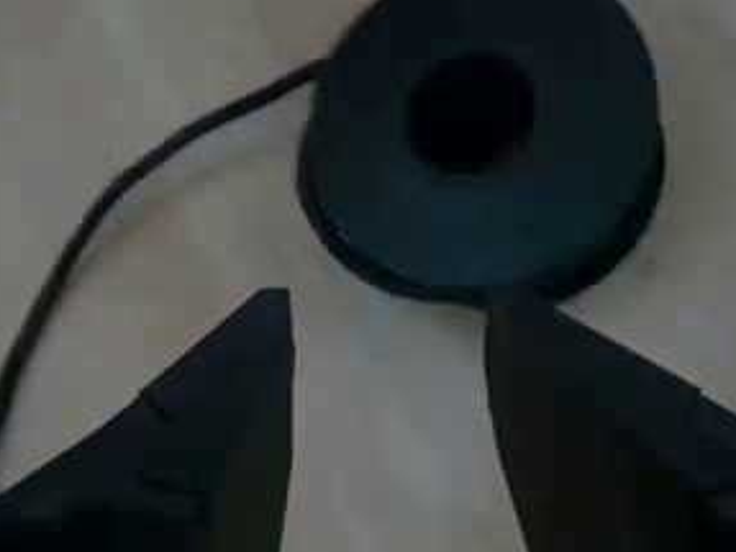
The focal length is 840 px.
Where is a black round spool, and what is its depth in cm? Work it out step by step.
Position in the image: (480, 160)
Edges: (309, 129), (660, 129)
Span in pixels = 660 - 309 = 351 px
Actual span ≈ 6.7 cm
Depth = focal length × actual span / span in pixels = 840 × 6.7 / 351 = 16.0 cm
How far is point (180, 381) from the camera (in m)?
0.08
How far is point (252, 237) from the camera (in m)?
0.21
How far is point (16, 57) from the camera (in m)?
0.27
